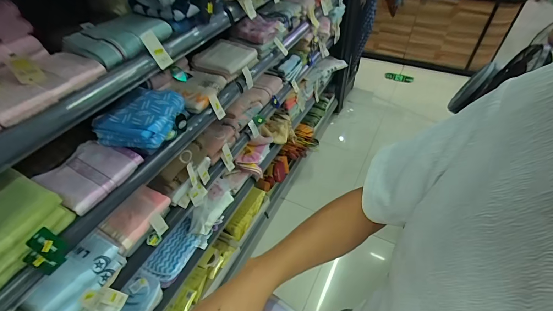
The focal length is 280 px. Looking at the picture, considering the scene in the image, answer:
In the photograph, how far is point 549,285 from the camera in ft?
0.558

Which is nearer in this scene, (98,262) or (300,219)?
(98,262)

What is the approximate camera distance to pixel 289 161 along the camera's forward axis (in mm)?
1792

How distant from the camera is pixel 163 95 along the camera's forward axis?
79.9 centimetres

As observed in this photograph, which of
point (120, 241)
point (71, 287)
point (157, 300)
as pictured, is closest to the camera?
point (71, 287)

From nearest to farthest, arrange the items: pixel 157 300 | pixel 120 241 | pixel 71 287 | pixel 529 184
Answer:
pixel 529 184 → pixel 71 287 → pixel 120 241 → pixel 157 300

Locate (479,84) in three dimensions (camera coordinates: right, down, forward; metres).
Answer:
(0.879, -0.308, 1.202)

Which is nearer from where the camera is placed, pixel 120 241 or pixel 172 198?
pixel 120 241

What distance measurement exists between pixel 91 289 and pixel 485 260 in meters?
0.803

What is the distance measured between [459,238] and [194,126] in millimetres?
776

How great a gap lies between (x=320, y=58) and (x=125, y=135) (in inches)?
59.70

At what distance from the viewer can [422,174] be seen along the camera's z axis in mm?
322

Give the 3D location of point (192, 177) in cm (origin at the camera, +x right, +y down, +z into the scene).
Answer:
(-28.1, 7.4, 93.1)

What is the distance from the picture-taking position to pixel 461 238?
0.244 meters

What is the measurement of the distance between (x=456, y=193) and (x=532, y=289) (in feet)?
0.311

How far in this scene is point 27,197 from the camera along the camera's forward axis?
0.526 meters

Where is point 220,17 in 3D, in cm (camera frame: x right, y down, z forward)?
(-15.8, -38.8, 78.4)

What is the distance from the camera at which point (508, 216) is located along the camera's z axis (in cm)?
20.9

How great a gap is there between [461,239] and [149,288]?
3.304 feet

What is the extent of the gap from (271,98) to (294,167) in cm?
62.9

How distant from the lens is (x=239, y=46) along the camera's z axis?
112.0 centimetres

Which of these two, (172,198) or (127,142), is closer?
(127,142)

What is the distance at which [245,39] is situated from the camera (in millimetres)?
1127
